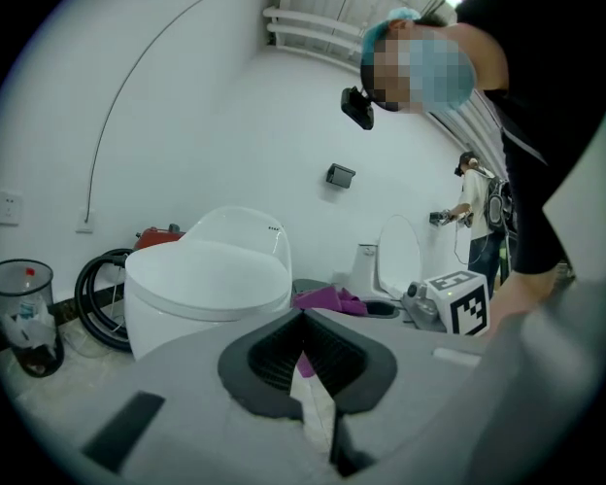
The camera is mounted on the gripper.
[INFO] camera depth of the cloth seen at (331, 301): 168 mm
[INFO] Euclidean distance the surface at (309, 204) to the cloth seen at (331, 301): 892 mm
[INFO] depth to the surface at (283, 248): 603 mm
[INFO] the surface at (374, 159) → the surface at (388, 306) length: 1263 mm
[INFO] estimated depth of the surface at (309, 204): 995 mm
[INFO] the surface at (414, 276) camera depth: 734 mm
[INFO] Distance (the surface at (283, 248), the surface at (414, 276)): 769 mm
